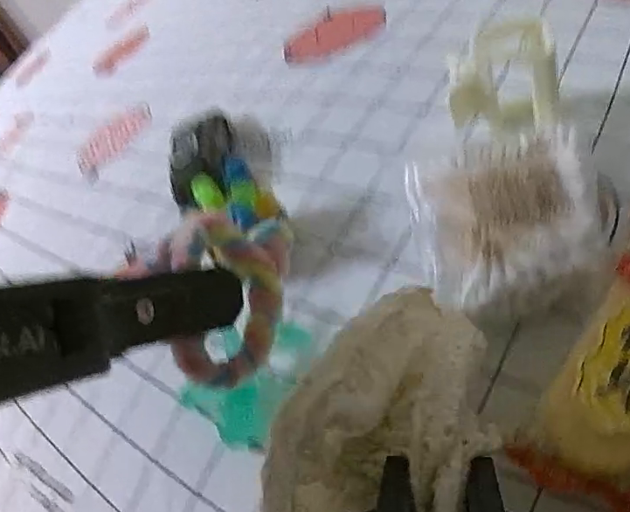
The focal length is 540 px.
- sensor-to-spot at (621, 288) distance: 14.3 centimetres
- the spot at (615, 58) depth from viewpoint: 23.3 centimetres
- dist the spot at (502, 473) to the spot at (621, 288): 6.9 centimetres
- the spot at (627, 387) depth from viewpoint: 12.4 centimetres
- farther from camera (the spot at (502, 473) vs the spot at (607, 431)): the spot at (502, 473)
- the spot at (259, 5) distance to camera: 43.3 centimetres
